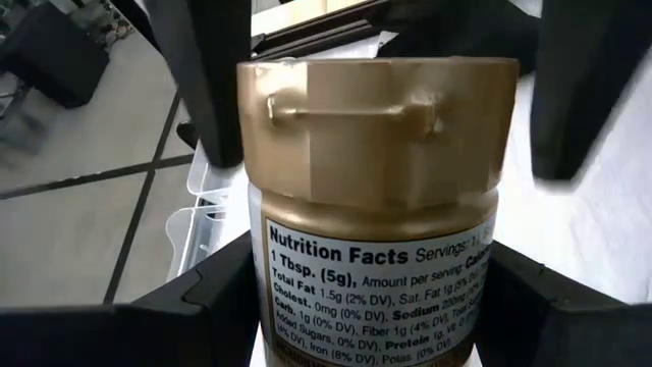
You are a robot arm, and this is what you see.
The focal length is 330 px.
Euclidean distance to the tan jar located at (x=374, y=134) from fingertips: 2.4 inches
